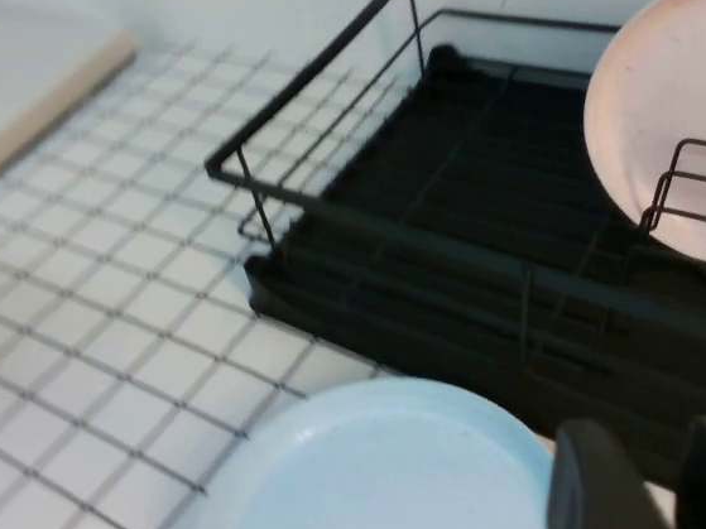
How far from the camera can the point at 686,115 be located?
0.47 metres

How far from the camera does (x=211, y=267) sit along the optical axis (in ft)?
1.92

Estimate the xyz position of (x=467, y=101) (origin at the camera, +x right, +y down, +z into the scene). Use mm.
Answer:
(100, -142, 666)

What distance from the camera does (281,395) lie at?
49.3 cm

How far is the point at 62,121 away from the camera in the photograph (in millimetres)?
752

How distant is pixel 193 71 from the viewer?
0.78 meters

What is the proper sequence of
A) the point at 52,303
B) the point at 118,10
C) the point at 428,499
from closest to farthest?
the point at 428,499
the point at 52,303
the point at 118,10

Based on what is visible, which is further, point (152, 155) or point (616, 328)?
point (152, 155)

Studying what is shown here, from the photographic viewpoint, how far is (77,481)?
0.47 meters

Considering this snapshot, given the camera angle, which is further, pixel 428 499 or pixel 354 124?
pixel 354 124

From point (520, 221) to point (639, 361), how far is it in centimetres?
13.6

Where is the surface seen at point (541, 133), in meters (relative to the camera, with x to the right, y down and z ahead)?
(0.152, -0.106, 0.622)

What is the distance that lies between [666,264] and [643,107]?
0.358 ft

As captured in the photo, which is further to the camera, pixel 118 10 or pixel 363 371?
pixel 118 10

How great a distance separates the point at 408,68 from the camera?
0.71m

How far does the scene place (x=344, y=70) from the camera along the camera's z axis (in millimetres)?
749

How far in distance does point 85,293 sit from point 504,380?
1.065ft

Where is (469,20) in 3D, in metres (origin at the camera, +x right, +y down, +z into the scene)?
(0.100, -0.210, 0.660)

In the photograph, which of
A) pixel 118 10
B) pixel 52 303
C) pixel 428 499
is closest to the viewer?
pixel 428 499

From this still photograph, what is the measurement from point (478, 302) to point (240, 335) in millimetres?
166

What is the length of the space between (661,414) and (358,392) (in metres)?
0.17

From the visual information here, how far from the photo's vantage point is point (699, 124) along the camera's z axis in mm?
470

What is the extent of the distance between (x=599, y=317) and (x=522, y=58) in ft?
0.88
